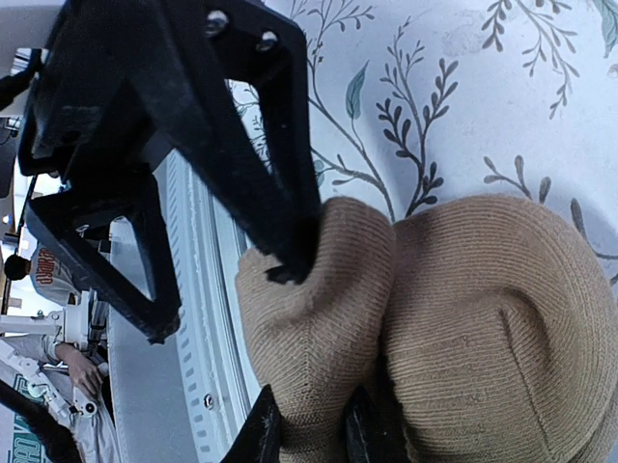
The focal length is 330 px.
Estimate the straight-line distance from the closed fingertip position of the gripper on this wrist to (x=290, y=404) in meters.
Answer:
0.02

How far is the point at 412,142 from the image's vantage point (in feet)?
0.35

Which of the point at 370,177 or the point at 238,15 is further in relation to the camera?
the point at 370,177

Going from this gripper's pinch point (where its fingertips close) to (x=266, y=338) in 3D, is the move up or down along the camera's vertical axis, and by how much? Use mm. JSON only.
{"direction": "up", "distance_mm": 25}

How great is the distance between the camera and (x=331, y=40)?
153mm

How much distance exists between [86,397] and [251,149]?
86.6 centimetres

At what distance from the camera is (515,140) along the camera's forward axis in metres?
0.08

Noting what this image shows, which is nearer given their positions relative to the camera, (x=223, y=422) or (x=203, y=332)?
(x=223, y=422)

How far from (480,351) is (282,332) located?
47 millimetres

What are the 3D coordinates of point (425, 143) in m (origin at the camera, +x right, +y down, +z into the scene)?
(0.038, -0.029, 0.103)

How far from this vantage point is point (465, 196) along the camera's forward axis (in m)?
0.09

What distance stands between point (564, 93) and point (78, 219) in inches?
6.74

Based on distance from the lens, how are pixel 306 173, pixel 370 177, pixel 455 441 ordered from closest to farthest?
pixel 455 441 < pixel 306 173 < pixel 370 177

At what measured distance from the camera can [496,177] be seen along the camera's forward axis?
0.271 feet

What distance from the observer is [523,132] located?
0.254 ft

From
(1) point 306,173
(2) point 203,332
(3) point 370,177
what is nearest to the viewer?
(1) point 306,173

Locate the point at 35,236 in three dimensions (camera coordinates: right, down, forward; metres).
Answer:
(-0.112, 0.003, 0.101)

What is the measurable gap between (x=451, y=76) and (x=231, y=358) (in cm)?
17.1

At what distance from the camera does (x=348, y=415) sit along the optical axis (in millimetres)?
72

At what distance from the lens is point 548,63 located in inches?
2.81

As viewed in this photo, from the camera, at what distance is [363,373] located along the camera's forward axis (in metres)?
0.08

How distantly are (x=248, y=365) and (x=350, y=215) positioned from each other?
114 mm

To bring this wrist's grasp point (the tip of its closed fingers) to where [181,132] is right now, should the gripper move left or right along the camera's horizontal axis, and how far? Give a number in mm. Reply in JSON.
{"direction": "left", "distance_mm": 27}

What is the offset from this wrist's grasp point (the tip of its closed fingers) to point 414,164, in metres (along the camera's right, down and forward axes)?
(0.034, -0.074, 0.012)

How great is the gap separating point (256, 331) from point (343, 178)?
0.07 meters

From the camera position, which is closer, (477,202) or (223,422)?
(477,202)

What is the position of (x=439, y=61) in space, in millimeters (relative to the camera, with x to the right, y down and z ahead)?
(46, -61, 102)
